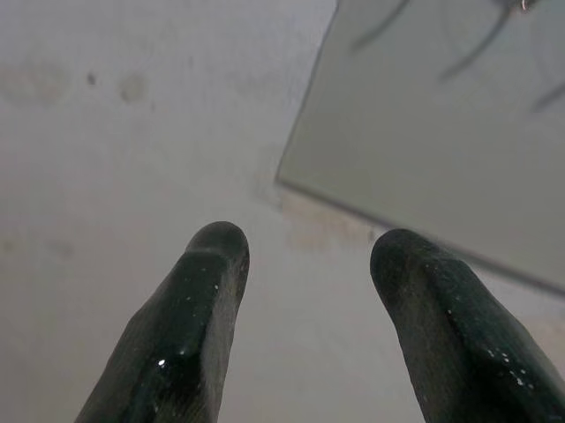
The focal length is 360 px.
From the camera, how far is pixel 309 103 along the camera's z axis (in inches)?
11.16

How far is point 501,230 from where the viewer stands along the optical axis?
0.277 metres

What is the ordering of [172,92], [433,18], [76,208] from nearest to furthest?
[433,18]
[172,92]
[76,208]

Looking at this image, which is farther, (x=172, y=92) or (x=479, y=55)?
(x=172, y=92)

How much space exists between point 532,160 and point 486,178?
0.031 m

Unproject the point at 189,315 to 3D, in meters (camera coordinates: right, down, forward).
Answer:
(-0.017, 0.018, 0.061)

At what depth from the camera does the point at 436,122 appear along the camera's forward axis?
0.864ft

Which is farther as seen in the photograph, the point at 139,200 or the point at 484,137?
the point at 139,200

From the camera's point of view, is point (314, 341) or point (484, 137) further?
point (314, 341)

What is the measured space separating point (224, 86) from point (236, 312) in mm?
249

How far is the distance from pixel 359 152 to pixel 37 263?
396 mm

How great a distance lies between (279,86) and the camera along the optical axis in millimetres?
285

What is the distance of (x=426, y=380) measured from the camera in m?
0.072

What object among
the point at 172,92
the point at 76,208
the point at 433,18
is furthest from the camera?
the point at 76,208

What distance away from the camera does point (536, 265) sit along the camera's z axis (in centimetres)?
28.1

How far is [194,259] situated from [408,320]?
49 mm

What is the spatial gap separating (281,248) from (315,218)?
0.151 feet

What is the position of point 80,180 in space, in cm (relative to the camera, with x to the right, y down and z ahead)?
(-21.3, -3.2, 36.8)

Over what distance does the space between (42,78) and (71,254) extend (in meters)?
0.187

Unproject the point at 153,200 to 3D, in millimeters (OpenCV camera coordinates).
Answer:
(-132, -11, 352)

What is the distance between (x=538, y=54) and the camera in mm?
235

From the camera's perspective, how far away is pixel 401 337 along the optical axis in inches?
3.40

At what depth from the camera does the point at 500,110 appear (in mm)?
250
